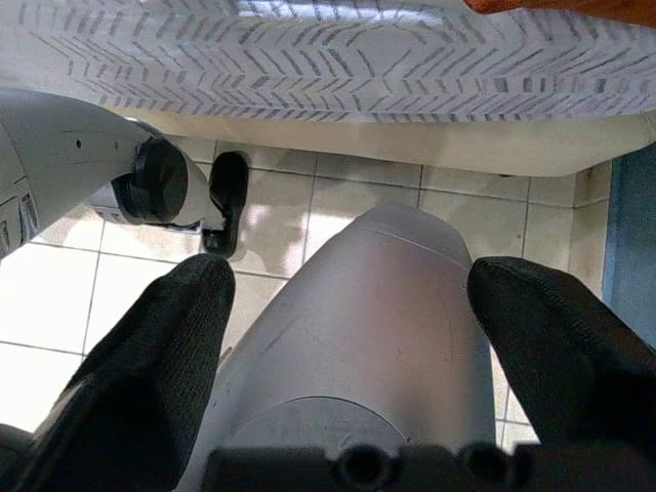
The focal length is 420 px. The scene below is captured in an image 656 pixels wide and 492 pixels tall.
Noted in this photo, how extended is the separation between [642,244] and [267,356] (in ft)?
2.030

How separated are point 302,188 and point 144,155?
1.240 ft

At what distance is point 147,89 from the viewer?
448mm

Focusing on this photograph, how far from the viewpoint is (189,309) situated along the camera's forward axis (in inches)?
2.93

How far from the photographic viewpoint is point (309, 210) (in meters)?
0.688

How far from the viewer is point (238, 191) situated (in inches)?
26.53

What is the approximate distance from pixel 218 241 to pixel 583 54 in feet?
1.723

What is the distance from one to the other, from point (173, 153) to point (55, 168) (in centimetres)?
13.0

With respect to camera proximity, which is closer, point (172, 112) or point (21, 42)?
point (21, 42)

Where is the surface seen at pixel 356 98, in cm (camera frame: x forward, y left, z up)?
(41.3, -2.8, 14.4)

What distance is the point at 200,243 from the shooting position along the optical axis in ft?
2.269

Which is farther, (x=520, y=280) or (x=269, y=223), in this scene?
(x=269, y=223)

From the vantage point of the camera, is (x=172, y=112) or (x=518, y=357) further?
(x=172, y=112)

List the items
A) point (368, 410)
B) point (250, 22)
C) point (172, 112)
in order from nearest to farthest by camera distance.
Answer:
point (368, 410) < point (250, 22) < point (172, 112)

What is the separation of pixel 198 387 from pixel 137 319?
0.060 feet

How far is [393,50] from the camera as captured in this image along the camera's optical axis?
32.9 cm

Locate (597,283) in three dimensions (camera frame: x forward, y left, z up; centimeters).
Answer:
(62.2, -40.5, -6.0)

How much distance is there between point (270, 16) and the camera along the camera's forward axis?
12.15 inches

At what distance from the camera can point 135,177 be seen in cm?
32.6

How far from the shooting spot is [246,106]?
45.8cm

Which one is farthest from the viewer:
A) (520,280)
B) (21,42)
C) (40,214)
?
(21,42)

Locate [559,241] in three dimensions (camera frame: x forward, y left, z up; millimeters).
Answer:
(673, -376, 4)

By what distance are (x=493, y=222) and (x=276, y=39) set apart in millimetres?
483
